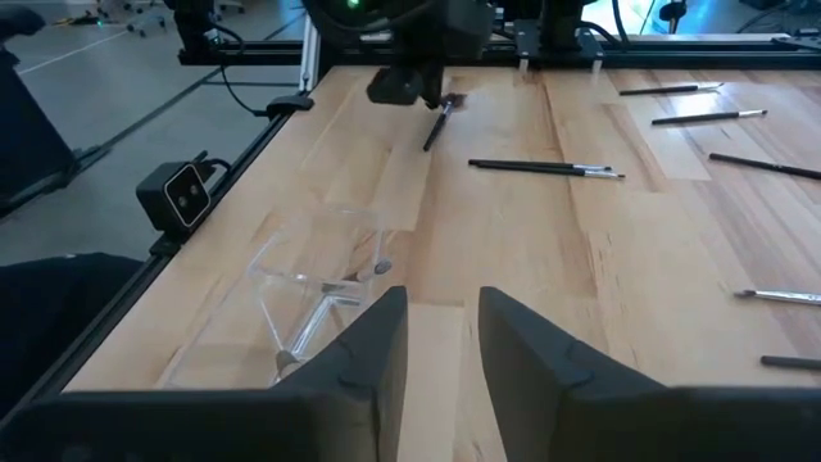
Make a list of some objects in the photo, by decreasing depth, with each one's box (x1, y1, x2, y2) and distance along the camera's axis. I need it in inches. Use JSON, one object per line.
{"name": "black camera", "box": [136, 162, 212, 237], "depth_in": 13.4}
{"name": "clear acrylic box", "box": [163, 207, 390, 389], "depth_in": 12.5}
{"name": "black paintbrush", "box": [761, 355, 821, 371], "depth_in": 9.6}

